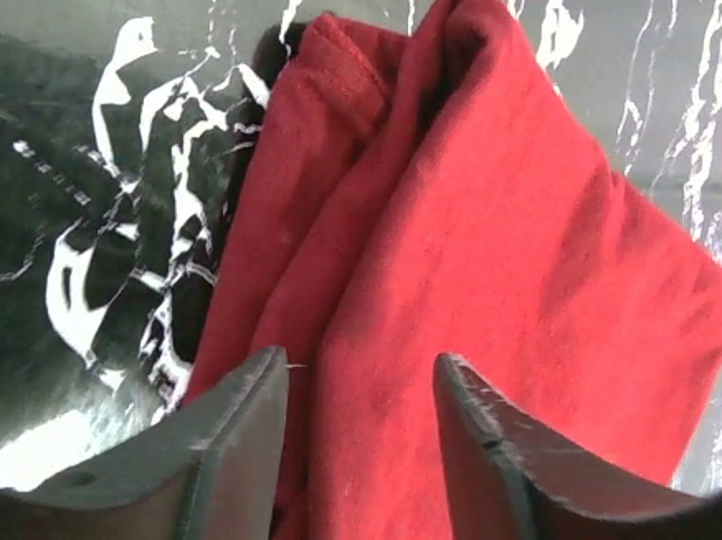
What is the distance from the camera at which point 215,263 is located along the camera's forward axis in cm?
16.9

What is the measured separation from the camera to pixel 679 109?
1.018 feet

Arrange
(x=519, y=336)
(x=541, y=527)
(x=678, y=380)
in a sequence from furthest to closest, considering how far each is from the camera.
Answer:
(x=678, y=380) > (x=519, y=336) > (x=541, y=527)

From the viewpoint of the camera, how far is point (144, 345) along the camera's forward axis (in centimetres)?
16.0

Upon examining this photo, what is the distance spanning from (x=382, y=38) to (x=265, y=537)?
0.126 m

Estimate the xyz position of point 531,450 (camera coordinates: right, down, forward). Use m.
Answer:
(0.024, 0.025, 0.089)

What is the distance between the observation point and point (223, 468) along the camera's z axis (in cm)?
9.5

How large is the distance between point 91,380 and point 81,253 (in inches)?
1.22

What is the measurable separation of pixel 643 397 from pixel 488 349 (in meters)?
0.106

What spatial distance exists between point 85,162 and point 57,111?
12 mm

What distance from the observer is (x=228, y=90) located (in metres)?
0.163

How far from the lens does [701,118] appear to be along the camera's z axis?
1.067 ft

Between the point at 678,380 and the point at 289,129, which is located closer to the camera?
the point at 289,129

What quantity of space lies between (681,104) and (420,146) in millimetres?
211

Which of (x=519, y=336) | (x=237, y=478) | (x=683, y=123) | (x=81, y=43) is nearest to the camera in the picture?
(x=237, y=478)

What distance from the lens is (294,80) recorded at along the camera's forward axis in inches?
6.45

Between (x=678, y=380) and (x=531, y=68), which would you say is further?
(x=678, y=380)

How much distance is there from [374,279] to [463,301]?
39 millimetres

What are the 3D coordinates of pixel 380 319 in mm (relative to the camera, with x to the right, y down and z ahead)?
(5, 12, 158)

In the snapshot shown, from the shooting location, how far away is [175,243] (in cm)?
16.1

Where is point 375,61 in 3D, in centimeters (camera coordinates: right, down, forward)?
(0.4, -5.4, 16.8)

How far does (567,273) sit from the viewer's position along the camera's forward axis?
0.216m

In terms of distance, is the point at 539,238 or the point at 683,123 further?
the point at 683,123
